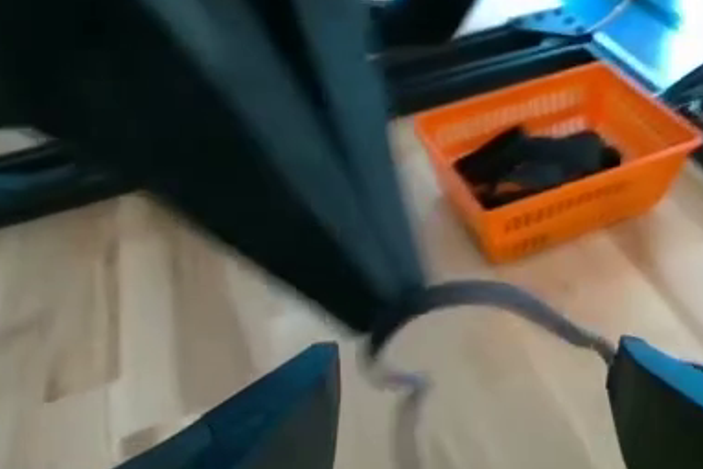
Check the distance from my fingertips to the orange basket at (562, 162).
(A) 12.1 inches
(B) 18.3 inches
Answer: A
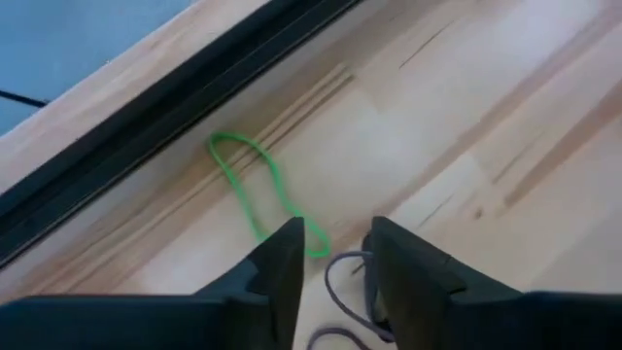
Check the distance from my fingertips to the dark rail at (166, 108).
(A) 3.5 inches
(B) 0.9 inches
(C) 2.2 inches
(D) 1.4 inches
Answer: A
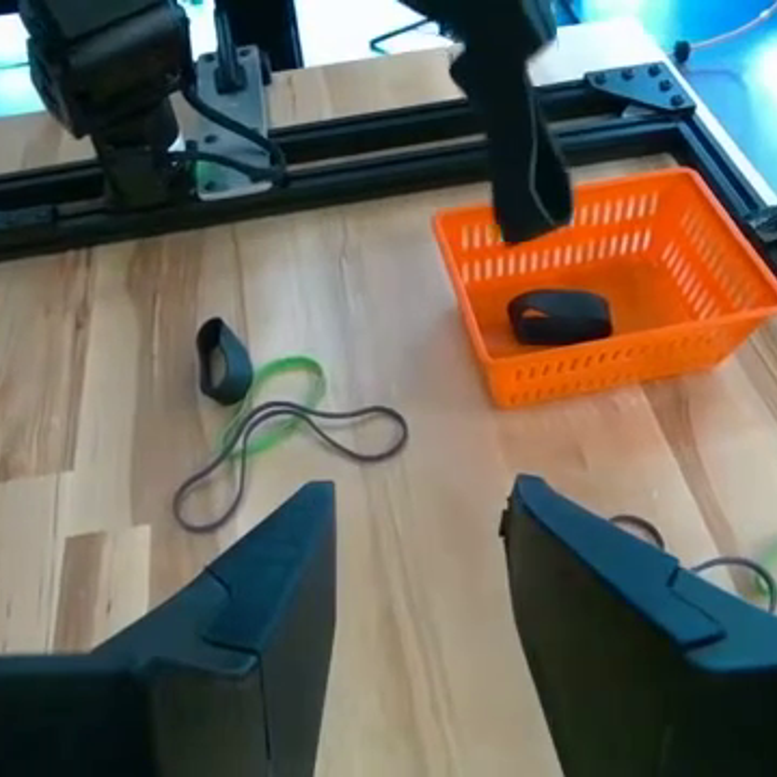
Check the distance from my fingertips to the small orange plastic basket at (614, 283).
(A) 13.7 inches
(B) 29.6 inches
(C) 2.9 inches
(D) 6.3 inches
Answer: A
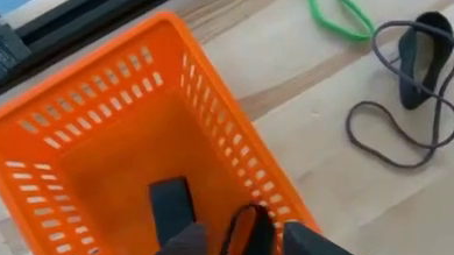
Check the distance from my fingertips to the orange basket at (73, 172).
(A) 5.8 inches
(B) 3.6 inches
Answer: A
